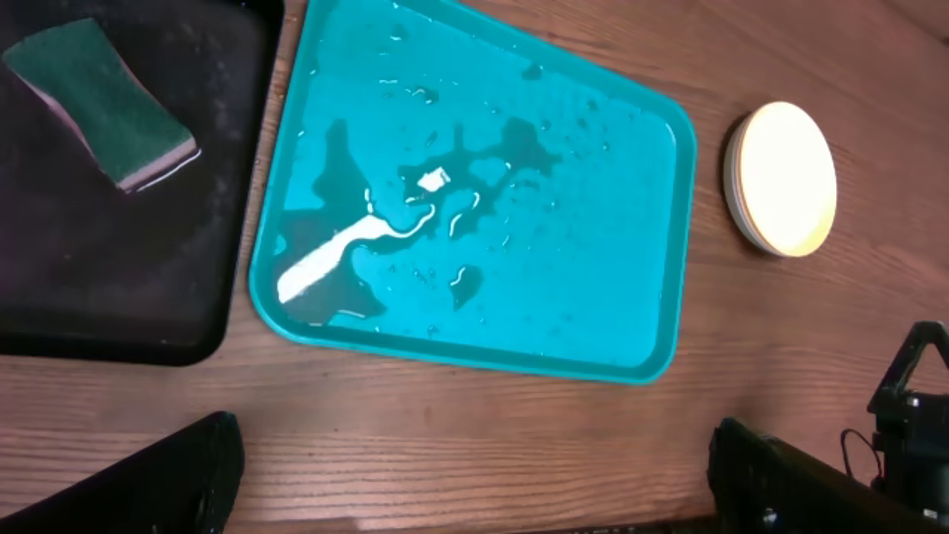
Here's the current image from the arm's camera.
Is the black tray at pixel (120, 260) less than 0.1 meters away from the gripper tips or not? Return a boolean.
False
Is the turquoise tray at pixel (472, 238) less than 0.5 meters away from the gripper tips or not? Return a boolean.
True
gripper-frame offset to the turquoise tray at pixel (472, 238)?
Left 0.004 meters, down 0.090 meters and forward 0.321 meters
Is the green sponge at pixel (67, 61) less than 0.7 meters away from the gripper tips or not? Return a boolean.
True
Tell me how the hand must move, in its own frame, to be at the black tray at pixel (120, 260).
Left 0.235 meters, down 0.062 meters and forward 0.214 meters
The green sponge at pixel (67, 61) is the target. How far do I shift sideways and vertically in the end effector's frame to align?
Left 0.244 meters and up 0.057 meters
